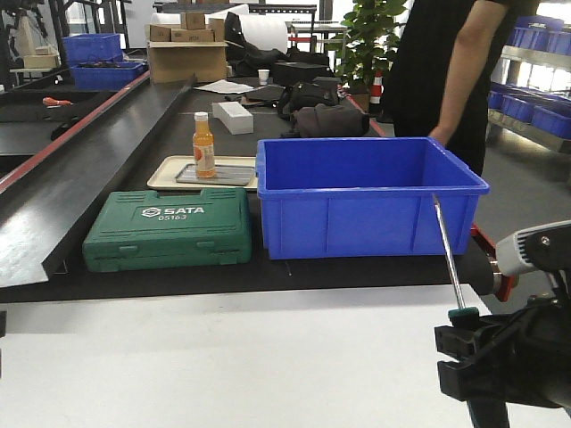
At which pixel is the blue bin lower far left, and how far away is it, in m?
(88, 77), 3.269 m
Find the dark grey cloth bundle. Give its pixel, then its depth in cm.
(321, 119), 160.9 cm
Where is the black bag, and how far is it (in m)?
(318, 91), 2.149 m
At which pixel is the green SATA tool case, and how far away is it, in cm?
(134, 229), 95.3 cm
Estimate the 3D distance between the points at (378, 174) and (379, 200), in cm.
34.5
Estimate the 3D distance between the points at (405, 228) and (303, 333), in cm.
32.0
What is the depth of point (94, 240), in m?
0.924
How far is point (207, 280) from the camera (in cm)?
93.5
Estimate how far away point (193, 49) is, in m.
2.656
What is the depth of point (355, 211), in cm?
92.1
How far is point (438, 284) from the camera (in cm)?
96.2
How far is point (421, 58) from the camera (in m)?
1.484
